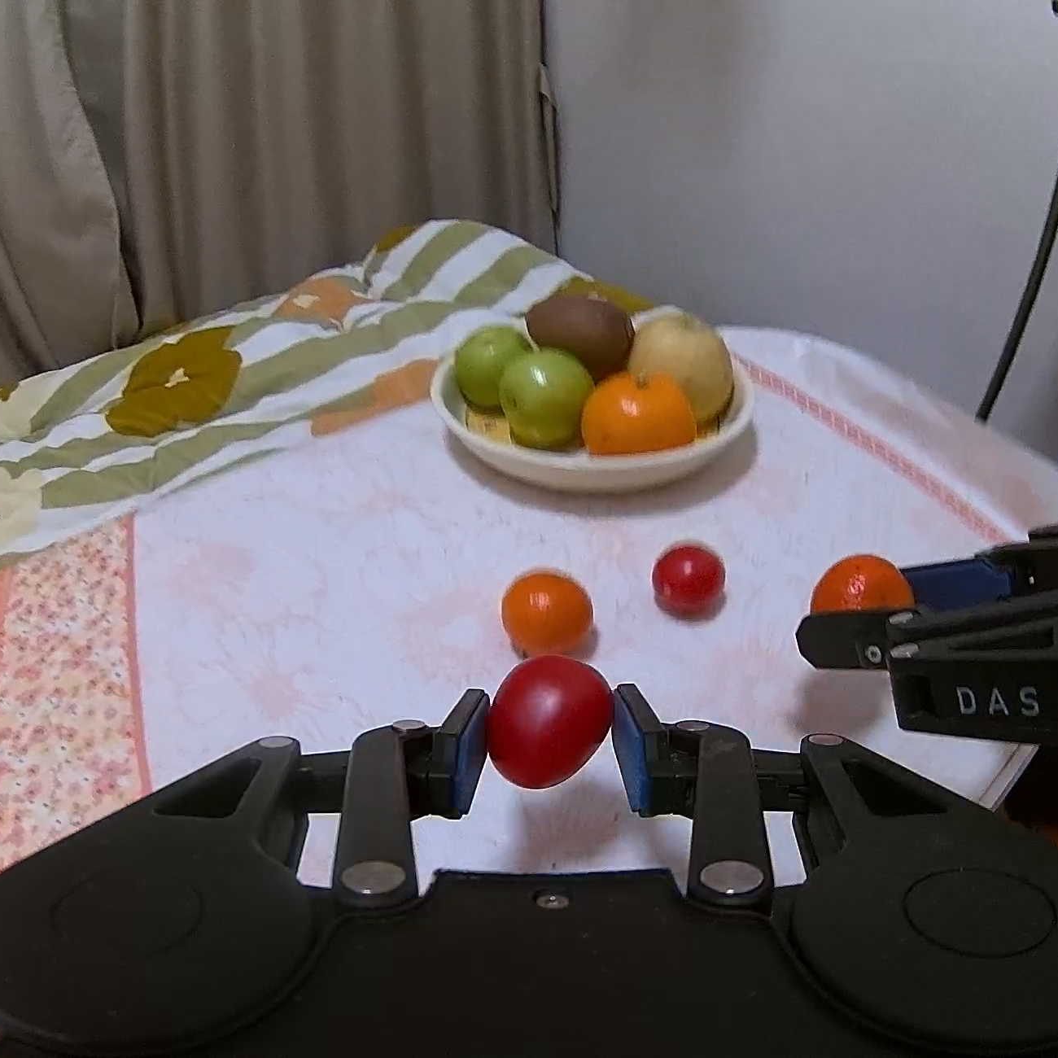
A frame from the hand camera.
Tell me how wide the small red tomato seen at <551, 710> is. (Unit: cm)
2.8
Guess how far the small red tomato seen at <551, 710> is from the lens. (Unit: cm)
13.7
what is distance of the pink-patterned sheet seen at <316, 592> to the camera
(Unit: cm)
28.1
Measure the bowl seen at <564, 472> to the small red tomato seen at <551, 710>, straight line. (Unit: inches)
7.1
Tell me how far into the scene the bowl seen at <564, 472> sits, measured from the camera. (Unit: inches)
11.8
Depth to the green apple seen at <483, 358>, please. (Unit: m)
0.356
